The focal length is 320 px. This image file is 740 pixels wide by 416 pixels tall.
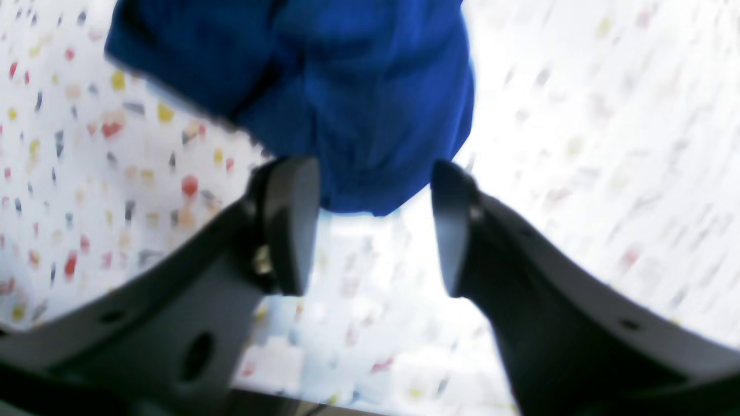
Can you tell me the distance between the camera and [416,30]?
179 millimetres

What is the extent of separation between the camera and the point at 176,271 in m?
0.065

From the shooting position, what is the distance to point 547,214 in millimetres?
214

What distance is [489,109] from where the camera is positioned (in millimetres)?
204

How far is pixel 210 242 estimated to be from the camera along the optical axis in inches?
2.97

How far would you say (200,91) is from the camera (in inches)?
7.93

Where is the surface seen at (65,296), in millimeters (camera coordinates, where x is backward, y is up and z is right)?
(-232, -65, -227)

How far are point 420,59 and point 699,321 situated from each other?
0.269 m

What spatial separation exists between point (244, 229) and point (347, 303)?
16.0 centimetres

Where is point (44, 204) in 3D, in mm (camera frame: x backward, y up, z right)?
(-226, 3, -236)

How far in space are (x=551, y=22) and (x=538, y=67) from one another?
0.027m

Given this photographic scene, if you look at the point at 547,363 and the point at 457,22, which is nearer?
the point at 547,363

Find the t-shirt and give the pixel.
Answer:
(347, 86)

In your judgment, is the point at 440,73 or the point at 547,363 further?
the point at 440,73

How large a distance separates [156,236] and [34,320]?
0.117 meters

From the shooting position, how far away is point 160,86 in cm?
21.0

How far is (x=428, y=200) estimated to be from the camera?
0.707 feet
